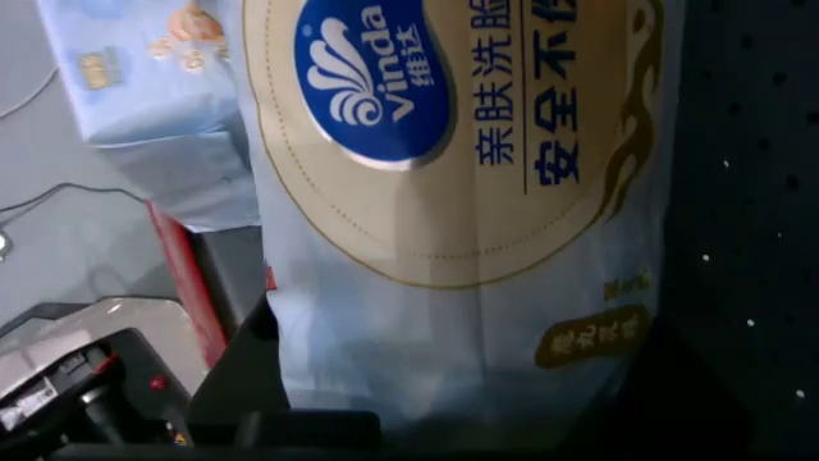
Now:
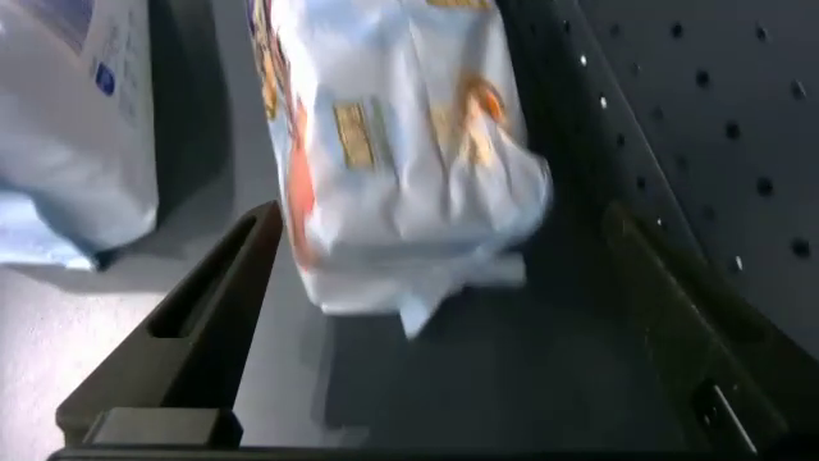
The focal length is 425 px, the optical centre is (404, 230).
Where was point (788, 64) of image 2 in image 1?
out of view
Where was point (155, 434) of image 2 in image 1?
on the gripper
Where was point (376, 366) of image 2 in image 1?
hidden
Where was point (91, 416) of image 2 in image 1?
on the gripper
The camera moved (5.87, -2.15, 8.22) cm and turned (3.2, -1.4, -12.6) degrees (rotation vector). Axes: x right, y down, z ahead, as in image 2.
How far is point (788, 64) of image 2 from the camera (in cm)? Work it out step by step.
In image 1: out of view, so can't triangulate
Depth by eye: about 15.7 cm
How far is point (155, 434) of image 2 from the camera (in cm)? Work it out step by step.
In image 1: it moves with the camera, so can't triangulate
Depth by eye: about 6.0 cm
